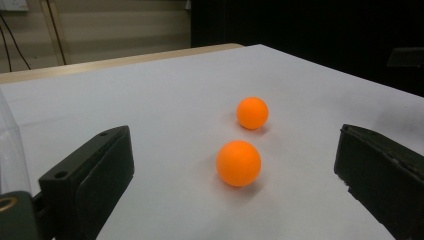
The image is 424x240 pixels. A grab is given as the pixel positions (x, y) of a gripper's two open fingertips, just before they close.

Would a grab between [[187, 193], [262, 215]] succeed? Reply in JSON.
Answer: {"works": false, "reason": "misses"}

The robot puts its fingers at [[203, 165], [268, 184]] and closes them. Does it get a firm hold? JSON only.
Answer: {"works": true}

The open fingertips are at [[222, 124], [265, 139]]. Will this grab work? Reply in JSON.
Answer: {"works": false, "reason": "misses"}

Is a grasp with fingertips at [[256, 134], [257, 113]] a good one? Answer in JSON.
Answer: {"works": true}

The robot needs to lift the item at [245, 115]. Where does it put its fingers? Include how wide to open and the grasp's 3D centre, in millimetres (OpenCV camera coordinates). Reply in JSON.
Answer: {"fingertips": [[224, 123], [274, 120]], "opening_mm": 70, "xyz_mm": [48, 2, 272]}

